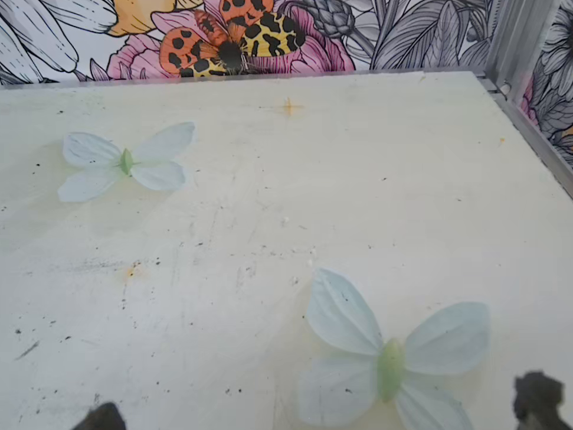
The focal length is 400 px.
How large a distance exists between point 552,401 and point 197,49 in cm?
39.8

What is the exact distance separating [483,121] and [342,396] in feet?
0.837

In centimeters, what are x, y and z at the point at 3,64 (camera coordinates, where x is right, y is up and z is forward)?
(-28.2, 14.3, 41.9)

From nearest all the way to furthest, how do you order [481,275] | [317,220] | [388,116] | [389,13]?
1. [481,275]
2. [317,220]
3. [388,116]
4. [389,13]

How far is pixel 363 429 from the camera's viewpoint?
185mm

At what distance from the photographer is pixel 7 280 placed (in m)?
0.247

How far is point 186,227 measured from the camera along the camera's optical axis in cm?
26.7

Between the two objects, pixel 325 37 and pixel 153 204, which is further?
pixel 325 37

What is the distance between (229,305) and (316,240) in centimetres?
6.5

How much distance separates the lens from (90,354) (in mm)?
215

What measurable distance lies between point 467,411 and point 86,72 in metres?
0.439

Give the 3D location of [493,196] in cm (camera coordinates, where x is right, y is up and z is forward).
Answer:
(15.1, 1.3, 27.4)

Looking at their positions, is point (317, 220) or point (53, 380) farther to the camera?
point (317, 220)

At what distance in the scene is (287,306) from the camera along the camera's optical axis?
0.227 m

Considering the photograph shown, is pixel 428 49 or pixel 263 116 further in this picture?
pixel 428 49

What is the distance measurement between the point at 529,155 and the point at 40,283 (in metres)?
0.351

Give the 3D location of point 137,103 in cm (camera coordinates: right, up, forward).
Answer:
(-13.0, 9.4, 36.2)

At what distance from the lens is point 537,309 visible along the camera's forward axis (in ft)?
0.713

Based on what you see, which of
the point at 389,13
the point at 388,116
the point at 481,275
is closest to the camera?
the point at 481,275

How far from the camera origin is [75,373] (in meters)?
0.210

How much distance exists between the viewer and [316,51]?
1.365 ft

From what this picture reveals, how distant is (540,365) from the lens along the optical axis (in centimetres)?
19.7
